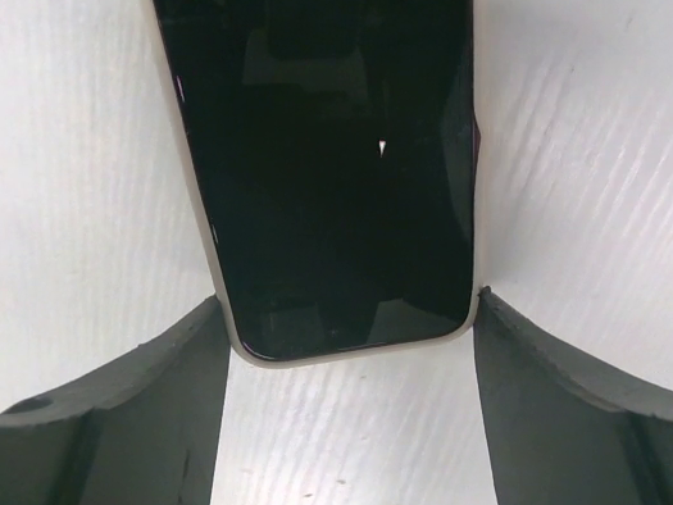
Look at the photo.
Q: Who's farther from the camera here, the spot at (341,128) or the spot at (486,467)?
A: The spot at (341,128)
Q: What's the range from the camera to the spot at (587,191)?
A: Around 13.8 cm
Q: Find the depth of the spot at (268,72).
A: Around 10.9 cm
